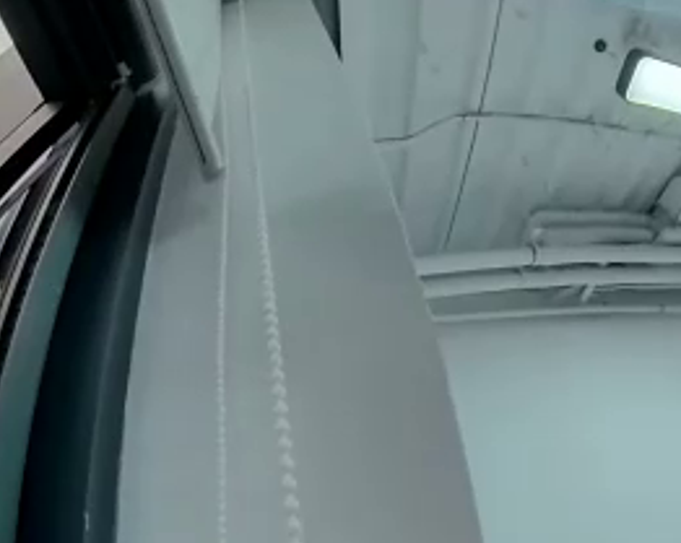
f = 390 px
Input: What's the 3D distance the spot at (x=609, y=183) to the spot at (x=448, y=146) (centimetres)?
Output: about 87.3 cm
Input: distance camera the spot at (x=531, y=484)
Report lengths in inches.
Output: about 58.3 in
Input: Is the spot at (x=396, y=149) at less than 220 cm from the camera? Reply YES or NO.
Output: YES
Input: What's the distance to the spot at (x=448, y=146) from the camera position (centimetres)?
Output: about 166.2 cm
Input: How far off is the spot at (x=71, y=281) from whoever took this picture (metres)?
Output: about 0.272 m
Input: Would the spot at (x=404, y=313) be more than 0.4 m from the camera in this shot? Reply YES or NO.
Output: NO
